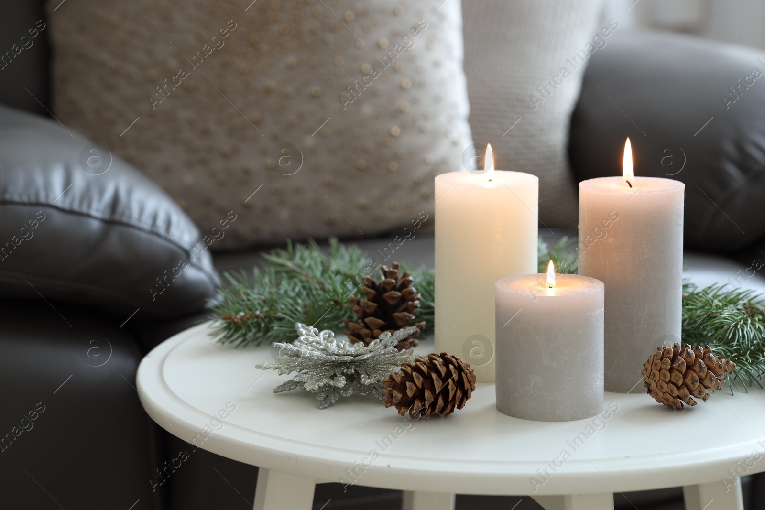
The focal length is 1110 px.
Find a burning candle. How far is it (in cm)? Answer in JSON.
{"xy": [633, 265], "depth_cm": 71.2}
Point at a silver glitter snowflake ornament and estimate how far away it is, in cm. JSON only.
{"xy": [338, 364], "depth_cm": 72.5}
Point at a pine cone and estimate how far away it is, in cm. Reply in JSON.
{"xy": [684, 374], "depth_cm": 68.2}
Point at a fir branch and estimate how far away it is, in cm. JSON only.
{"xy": [288, 294], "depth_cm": 86.7}
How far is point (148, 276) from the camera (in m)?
1.00
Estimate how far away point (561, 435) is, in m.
0.65
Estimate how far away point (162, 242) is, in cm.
100.4
